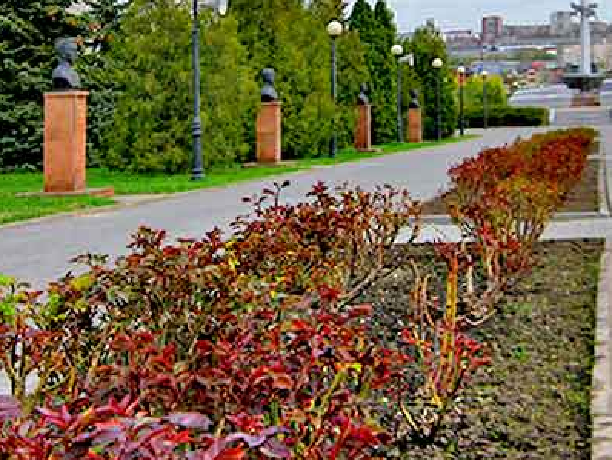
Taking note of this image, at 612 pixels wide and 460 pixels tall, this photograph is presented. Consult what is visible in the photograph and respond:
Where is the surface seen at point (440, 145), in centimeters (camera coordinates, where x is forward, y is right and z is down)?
(4457, 530, -333)

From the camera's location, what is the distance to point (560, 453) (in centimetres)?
403

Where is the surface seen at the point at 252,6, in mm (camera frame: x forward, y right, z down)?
(34095, -1583, -6681)

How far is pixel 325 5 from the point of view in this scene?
4118 centimetres

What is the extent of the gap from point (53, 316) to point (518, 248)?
4408mm

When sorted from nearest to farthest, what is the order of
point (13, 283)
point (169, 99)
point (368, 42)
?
point (13, 283)
point (169, 99)
point (368, 42)

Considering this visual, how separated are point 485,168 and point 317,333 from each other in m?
8.14

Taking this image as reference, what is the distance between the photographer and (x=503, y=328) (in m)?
6.28

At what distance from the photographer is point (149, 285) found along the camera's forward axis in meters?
3.98

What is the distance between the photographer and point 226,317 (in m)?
3.57

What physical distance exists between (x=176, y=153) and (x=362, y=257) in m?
18.6

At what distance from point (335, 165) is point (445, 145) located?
15408 mm

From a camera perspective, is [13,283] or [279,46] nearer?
[13,283]

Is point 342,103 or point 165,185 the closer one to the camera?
point 165,185

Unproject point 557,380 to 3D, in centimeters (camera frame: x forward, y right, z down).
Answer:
(512, 114, 68)

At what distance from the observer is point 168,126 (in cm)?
2570

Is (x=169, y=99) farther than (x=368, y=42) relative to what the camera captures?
No

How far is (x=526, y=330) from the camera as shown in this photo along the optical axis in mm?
6290

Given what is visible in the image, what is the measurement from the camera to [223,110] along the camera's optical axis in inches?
1031

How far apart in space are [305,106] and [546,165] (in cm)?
2207

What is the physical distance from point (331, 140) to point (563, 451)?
2952cm

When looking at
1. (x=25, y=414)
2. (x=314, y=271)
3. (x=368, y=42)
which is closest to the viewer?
(x=25, y=414)

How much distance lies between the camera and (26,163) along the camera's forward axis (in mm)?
29256
